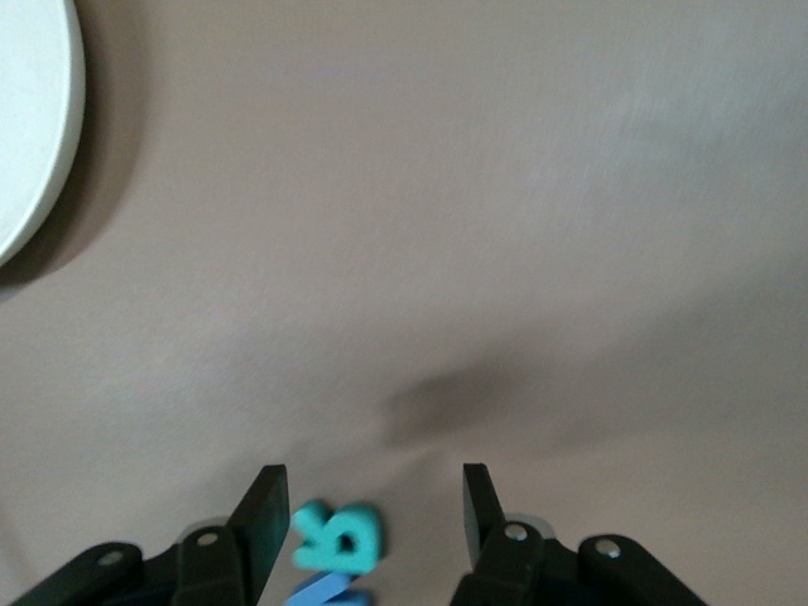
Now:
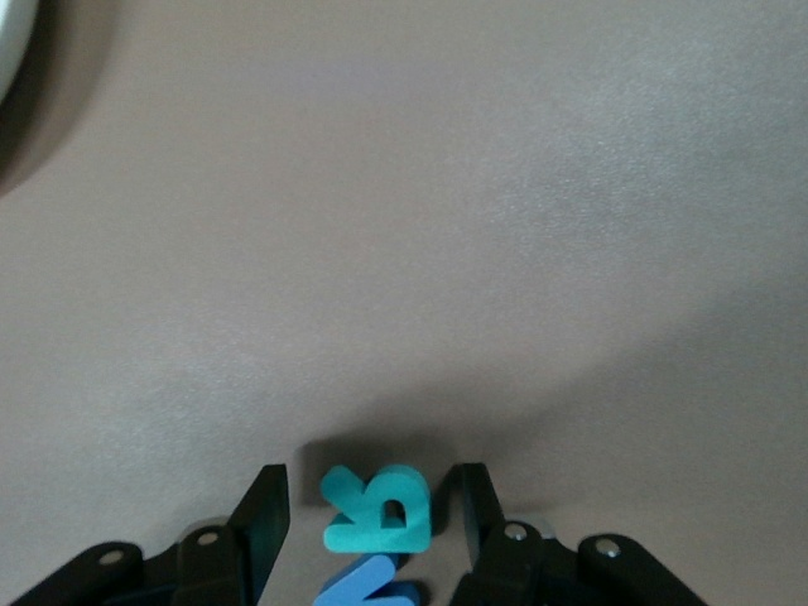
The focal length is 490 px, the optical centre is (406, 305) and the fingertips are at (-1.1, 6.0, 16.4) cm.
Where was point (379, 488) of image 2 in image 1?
[336, 524]
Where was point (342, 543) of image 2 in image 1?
[305, 562]
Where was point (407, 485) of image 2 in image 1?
[359, 524]
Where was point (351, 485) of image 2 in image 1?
[313, 521]
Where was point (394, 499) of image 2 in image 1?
[347, 534]
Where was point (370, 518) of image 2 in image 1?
[327, 546]
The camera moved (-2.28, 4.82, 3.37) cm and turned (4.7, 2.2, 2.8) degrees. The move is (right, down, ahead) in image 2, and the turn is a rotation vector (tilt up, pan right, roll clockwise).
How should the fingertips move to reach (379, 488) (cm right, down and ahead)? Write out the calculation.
Same point in image 1: (336, 524)
Lens distortion: small
With the camera's turn undone = (336, 524) rotated by (-4.7, -2.2, -2.8) degrees = (326, 580)
Parallax in y = 580 - 488 = 92 px
Pixels from centre = 580 - 305 = 275 px
Depth = (focal length * move down - pixels from centre * move ahead) / parallax = (490 * 4.82 - 275 * 3.37) / 92 = (2361.8 - 926.75) / 92 = 1435.05 / 92 = 15.6 cm
Right of the camera = (x - centre x) * depth / focal length = (379 - 406) * 15.6 / 490 = -0.9 cm
Down from the camera = (y - centre y) * depth / focal length = (488 - 305) * 15.6 / 490 = 5.8 cm
Offset = (right, down, depth) - fingertips = (-0.9, 5.8, 15.6) - (-1.1, 6.0, 16.4) = (0.2, -0.2, -0.8) cm
Between the fingers? yes
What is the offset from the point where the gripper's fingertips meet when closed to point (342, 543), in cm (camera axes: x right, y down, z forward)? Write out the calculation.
Same point in image 1: (305, 562)
Lens distortion: small
With the camera's turn undone = (305, 562) rotated by (-4.7, -2.2, -2.8) degrees = (294, 624)
Parallax in y = 624 - 543 = 81 px
Pixels from centre = 624 - 305 = 319 px
Depth = (focal length * move down - pixels from centre * move ahead) / parallax = (490 * 4.82 - 319 * 3.37) / 81 = (2361.8 - 1075.03) / 81 = 1286.77 / 81 = 15.9 cm
Right of the camera = (x - centre x) * depth / focal length = (342 - 406) * 15.9 / 490 = -2.1 cm
Down from the camera = (y - centre y) * depth / focal length = (543 - 305) * 15.9 / 490 = 7.7 cm
Offset = (right, down, depth) - fingertips = (-2.1, 7.7, 15.9) - (-1.1, 6.0, 16.4) = (-1.0, 1.7, -0.5) cm
Between the fingers? maybe
